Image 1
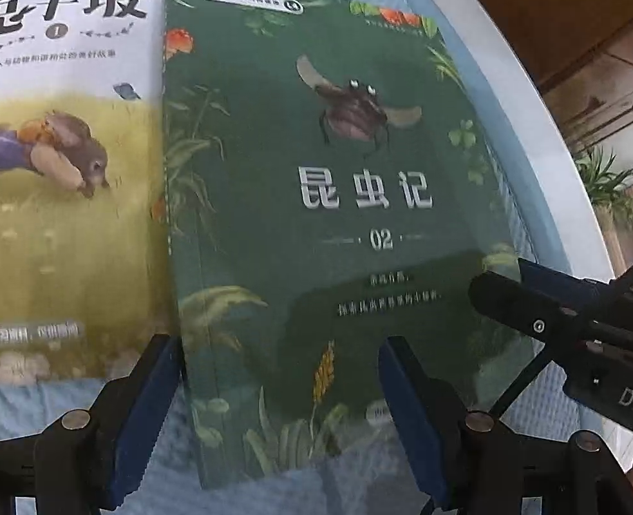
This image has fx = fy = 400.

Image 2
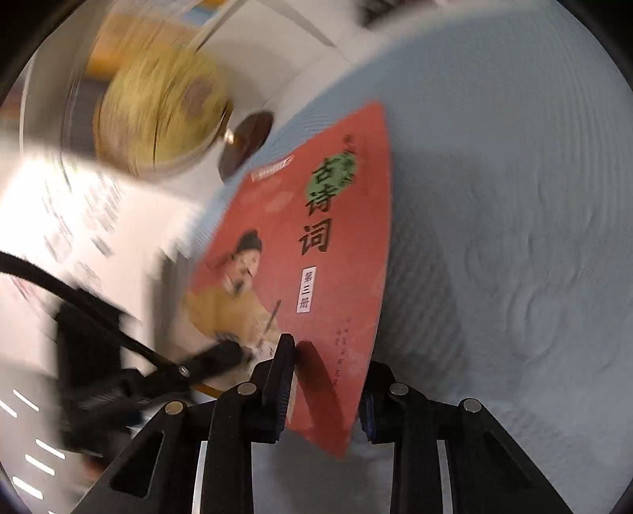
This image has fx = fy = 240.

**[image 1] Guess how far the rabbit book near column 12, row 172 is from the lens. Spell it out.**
Ten centimetres.

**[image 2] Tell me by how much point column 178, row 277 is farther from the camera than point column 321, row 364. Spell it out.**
Twenty centimetres.

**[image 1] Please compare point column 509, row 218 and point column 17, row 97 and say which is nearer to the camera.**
Point column 17, row 97.

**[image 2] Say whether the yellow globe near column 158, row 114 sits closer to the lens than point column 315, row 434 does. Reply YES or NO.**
NO.

